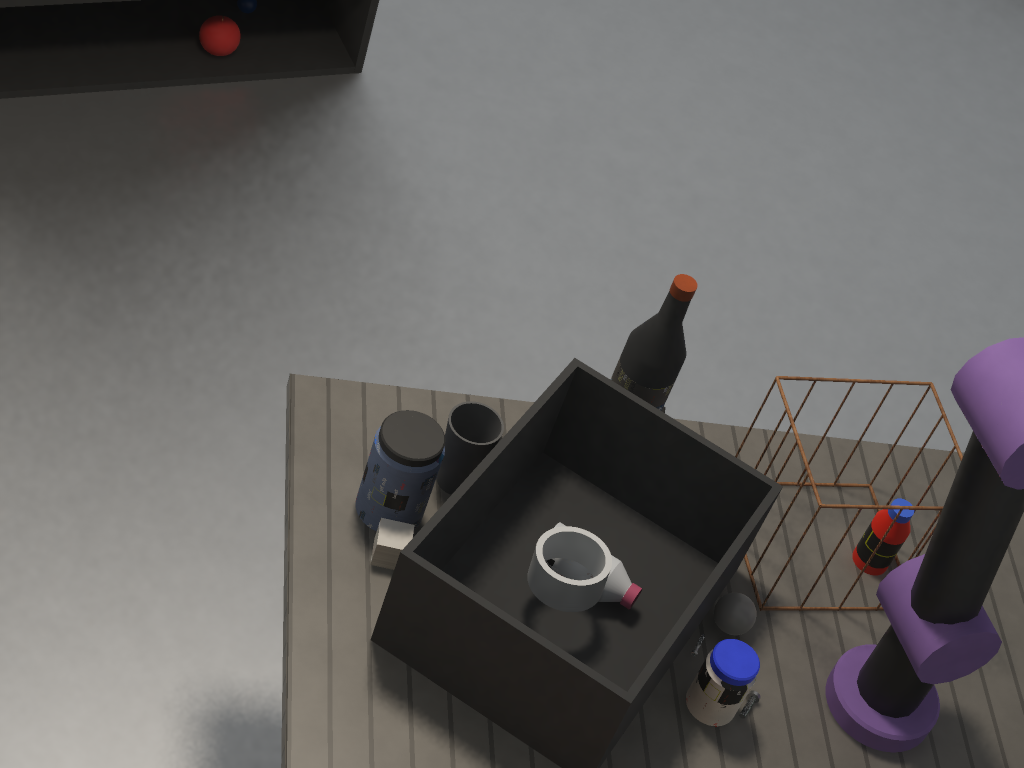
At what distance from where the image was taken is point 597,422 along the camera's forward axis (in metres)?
2.430

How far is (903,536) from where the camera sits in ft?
8.078

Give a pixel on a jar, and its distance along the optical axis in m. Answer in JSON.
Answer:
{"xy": [401, 469], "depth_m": 2.268}

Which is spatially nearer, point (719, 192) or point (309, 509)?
point (309, 509)

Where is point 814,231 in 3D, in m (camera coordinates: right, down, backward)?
(0.625, -0.315, -4.016)

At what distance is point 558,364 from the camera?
3572 mm

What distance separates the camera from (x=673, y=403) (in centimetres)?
357.8

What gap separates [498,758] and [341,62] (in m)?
2.114

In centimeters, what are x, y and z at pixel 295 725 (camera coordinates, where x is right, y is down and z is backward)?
(-23.9, 37.8, -215.1)

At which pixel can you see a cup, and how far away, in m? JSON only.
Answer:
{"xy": [467, 442], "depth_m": 2.342}

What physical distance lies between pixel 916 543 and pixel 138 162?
69.24 inches

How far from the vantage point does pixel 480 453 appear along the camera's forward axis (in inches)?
92.91

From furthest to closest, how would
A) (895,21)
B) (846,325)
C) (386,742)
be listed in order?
(895,21), (846,325), (386,742)

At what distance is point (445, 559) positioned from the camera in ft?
7.639

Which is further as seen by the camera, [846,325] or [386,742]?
[846,325]

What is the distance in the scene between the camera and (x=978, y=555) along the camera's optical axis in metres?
2.073

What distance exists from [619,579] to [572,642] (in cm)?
9.4

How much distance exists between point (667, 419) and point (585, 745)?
0.431m

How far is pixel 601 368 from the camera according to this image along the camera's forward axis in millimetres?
3593
